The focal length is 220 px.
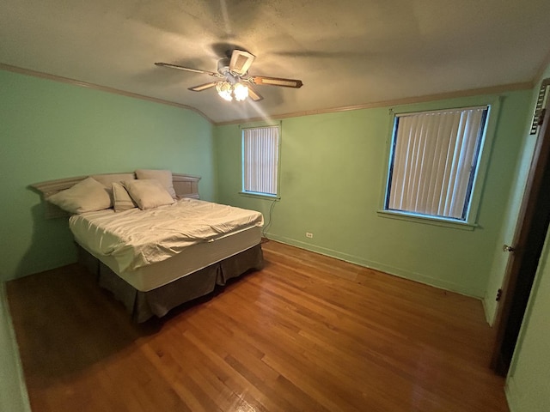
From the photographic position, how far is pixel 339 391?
1381 mm

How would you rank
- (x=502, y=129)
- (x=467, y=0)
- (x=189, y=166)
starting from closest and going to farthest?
1. (x=467, y=0)
2. (x=502, y=129)
3. (x=189, y=166)

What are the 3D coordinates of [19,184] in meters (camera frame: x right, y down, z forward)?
(-2.89, -0.24, 2.45)

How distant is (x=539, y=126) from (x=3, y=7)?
3657mm

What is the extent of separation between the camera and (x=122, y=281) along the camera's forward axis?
1.96 metres

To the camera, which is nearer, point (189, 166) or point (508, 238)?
point (508, 238)

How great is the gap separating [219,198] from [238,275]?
99.8 inches

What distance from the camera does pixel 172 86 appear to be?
2871 mm

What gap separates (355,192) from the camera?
2990 millimetres

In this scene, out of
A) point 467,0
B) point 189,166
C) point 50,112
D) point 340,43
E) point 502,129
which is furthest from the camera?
point 189,166

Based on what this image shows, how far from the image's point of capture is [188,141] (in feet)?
13.0

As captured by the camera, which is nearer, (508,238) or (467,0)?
(467,0)

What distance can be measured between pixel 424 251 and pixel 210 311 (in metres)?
2.51

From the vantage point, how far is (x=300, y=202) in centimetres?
355

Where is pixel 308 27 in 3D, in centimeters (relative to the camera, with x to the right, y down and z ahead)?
(23, -126, 152)

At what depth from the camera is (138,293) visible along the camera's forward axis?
1.77 meters

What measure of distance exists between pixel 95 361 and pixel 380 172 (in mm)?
3281

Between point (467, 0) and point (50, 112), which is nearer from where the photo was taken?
point (467, 0)

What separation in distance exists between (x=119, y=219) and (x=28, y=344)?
1162 mm

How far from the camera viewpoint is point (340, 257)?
324 cm

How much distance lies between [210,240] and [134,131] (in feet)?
7.78

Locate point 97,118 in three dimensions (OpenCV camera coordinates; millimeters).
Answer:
(-2378, -1169, 2898)

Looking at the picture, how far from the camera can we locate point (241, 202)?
4398 millimetres
